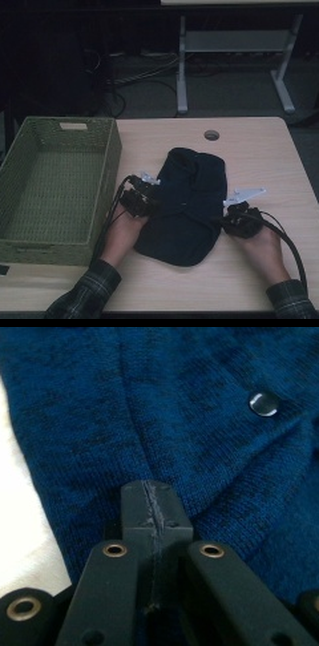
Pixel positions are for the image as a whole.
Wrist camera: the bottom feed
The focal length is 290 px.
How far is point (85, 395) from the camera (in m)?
0.108
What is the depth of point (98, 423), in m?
0.102
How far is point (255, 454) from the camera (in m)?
0.101
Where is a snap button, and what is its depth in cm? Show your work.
Pixel: (265, 406)
Endpoints: (249, 401), (278, 407)
Span in the image = √((278 − 249)² + (407 − 401)²) = 30 px
Physical span ≈ 1.2 cm
Distance from the camera = focal length × physical span / span in the image = 290 × 1.2 / 30 = 11.6 cm
